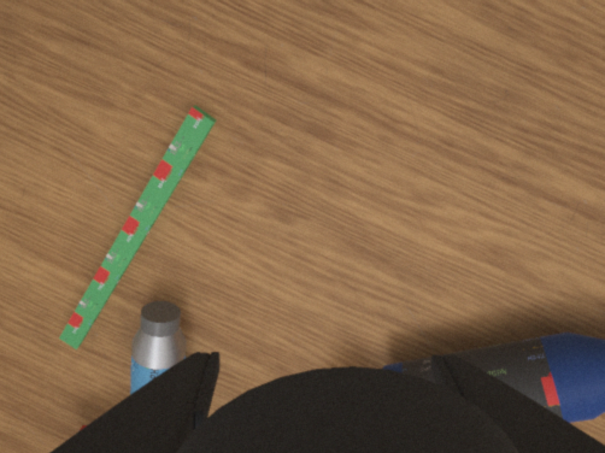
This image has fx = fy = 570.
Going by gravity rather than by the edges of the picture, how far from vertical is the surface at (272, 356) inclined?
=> 90°
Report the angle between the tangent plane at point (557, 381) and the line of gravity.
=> 55°
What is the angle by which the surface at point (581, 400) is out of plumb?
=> 84°
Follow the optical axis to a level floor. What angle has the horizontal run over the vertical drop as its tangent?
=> 25°
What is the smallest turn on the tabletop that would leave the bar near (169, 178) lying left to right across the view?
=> 56°
